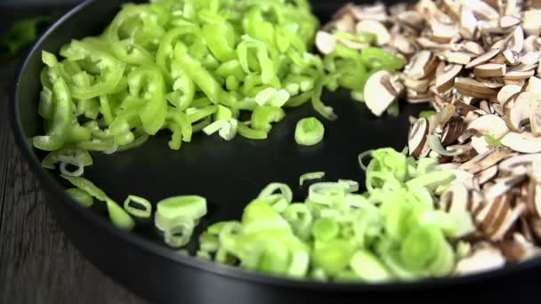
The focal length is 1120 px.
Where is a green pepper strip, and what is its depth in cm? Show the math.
Pixel: (57, 119)
Endpoints: (49, 150), (65, 82)
Span in pixels = √((65 - 49)² + (150 - 82)²) = 70 px
Physical span ≈ 3.9 cm
Depth = focal length × physical span / span in pixels = 1120 × 3.9 / 70 = 62.4 cm
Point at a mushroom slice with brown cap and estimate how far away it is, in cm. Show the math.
Pixel: (480, 260)
Endpoints: (455, 269), (501, 252)
Span in pixels = √((501 - 455)² + (269 - 252)²) = 49 px
Physical span ≈ 2.3 cm
Depth = focal length × physical span / span in pixels = 1120 × 2.3 / 49 = 52.6 cm
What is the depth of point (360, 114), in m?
0.66
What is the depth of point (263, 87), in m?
0.65
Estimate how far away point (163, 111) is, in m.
0.62
